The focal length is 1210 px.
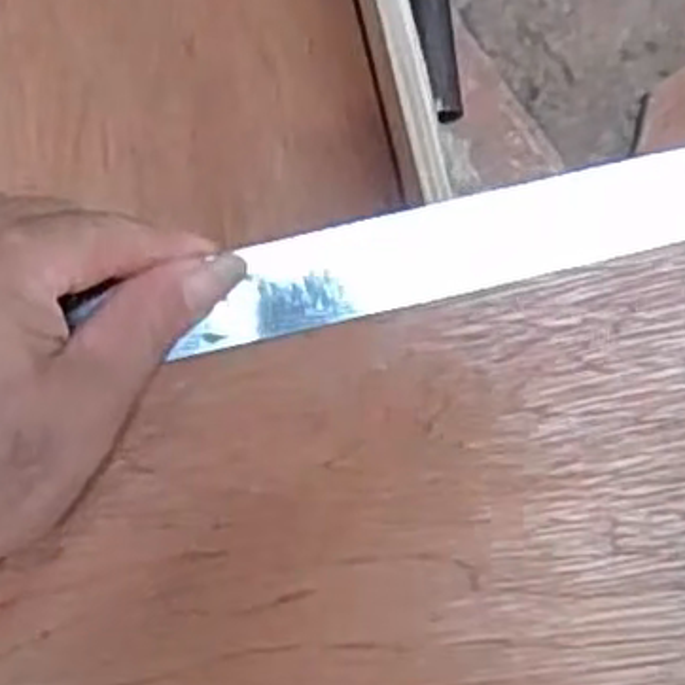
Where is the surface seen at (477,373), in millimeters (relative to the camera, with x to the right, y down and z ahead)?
(40, 9, 360)

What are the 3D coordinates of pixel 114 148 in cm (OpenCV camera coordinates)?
(-11.0, -9.4, 57.8)

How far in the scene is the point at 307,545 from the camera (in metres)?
0.358

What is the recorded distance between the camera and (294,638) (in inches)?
13.97

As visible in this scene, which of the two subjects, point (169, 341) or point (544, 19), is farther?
point (544, 19)

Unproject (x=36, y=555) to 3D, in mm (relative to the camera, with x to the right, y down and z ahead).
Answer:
(-88, 60, 359)

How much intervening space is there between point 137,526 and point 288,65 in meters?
0.290

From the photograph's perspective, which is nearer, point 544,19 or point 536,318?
point 536,318

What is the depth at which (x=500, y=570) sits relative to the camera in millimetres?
355

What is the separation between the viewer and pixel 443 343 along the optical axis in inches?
14.19

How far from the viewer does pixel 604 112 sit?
0.596 metres

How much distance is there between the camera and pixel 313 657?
354 mm

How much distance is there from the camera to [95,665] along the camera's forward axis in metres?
0.356

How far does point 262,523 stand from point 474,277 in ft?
0.313

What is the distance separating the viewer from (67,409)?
1.031 ft

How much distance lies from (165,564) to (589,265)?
0.153 m

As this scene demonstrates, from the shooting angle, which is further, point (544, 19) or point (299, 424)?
point (544, 19)

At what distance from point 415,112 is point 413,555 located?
6.42 inches

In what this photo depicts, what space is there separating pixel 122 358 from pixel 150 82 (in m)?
0.282

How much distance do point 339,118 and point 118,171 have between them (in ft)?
0.360

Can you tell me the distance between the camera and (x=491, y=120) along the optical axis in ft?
1.962
